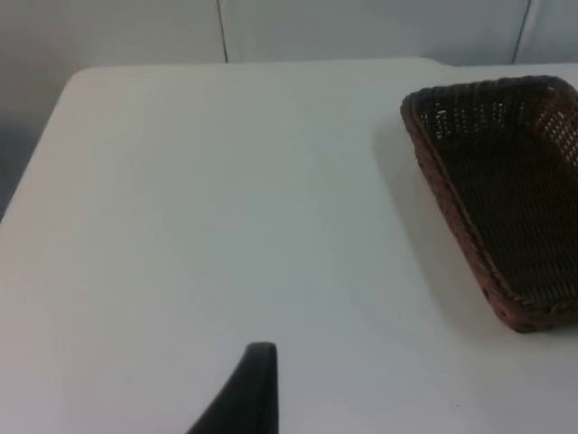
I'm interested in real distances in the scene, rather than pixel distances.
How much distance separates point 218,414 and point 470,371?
0.380 metres

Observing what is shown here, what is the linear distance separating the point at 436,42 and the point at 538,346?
44.9 centimetres

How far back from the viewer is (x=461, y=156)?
0.610m

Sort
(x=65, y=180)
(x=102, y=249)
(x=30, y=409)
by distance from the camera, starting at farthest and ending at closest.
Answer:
(x=65, y=180) > (x=102, y=249) > (x=30, y=409)

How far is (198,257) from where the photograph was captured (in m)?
0.538

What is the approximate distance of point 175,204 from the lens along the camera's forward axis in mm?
588

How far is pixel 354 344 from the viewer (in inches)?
18.47

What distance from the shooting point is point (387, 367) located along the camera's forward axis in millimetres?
455

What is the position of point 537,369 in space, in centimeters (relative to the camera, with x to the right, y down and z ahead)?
(19.7, 11.5, 45.0)

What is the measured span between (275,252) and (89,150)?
0.892 ft

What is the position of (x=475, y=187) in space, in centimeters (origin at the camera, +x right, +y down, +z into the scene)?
(18.9, -4.1, 57.6)

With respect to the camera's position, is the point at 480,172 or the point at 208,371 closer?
the point at 208,371

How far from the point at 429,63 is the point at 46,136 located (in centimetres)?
50.0

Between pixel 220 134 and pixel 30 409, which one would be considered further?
pixel 220 134

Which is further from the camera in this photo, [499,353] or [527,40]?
[527,40]

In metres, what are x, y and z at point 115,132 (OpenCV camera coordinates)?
(-0.214, -0.114, 0.673)

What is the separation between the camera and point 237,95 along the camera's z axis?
72.0 cm

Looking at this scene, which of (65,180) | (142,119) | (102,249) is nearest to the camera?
(102,249)

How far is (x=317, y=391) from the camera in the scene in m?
0.443

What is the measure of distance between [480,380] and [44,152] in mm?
528

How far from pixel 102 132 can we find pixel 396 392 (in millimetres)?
461

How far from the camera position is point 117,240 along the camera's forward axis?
21.88 inches

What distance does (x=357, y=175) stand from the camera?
0.610 meters
